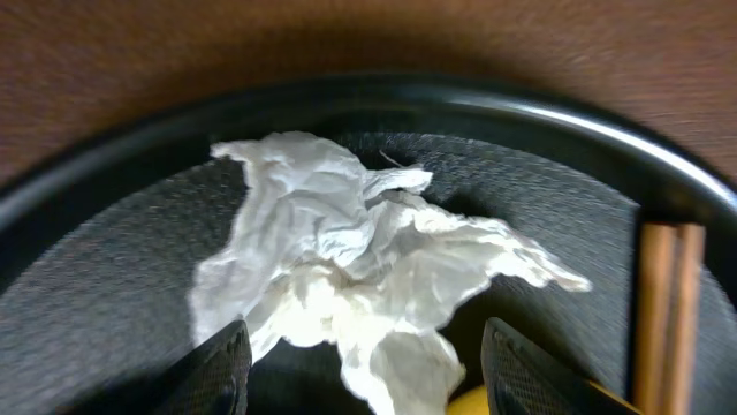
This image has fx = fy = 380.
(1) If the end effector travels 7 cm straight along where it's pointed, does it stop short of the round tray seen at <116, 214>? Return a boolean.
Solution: false
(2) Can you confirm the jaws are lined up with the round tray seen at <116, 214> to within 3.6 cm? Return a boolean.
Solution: false
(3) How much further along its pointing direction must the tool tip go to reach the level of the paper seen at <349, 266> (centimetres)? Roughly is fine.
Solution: The paper seen at <349, 266> is 2 cm ahead.
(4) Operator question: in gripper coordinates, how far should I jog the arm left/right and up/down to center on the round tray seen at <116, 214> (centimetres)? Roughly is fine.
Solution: Go 8 cm to the left and 2 cm up.
